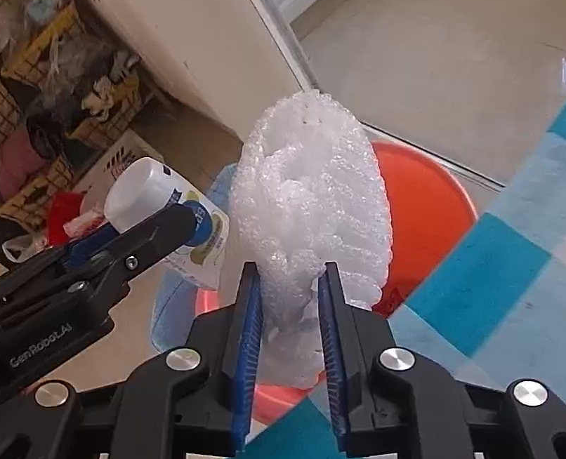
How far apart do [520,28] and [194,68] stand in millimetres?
877

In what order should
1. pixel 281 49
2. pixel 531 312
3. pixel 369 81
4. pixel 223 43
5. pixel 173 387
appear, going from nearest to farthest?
pixel 173 387 → pixel 531 312 → pixel 223 43 → pixel 281 49 → pixel 369 81

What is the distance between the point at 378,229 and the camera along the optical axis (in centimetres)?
15.0

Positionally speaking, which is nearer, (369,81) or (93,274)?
(93,274)

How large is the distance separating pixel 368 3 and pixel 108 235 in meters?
1.383

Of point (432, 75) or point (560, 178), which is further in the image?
point (432, 75)

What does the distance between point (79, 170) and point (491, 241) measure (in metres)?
1.287

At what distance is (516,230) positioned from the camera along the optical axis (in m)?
0.172

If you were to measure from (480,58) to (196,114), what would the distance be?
2.839 ft

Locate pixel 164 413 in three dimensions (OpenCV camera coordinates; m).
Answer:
(-0.020, 0.031, 0.066)

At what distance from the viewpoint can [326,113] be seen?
0.508ft

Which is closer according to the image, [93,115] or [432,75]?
[432,75]

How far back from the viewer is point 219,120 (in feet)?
3.427

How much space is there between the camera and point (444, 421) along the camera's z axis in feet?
0.204

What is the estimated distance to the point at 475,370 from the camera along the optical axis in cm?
15.2

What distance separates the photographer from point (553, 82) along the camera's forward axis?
0.848m

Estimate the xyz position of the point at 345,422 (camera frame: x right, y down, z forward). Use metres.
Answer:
(0.011, 0.035, 0.071)

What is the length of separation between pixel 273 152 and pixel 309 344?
0.219 feet

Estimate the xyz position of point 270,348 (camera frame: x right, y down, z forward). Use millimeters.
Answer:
(-5, 41, 145)

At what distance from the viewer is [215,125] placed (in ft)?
4.148

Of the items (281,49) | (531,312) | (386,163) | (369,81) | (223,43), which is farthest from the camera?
(369,81)

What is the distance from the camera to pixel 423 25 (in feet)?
3.724

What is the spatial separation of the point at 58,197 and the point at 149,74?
473 mm
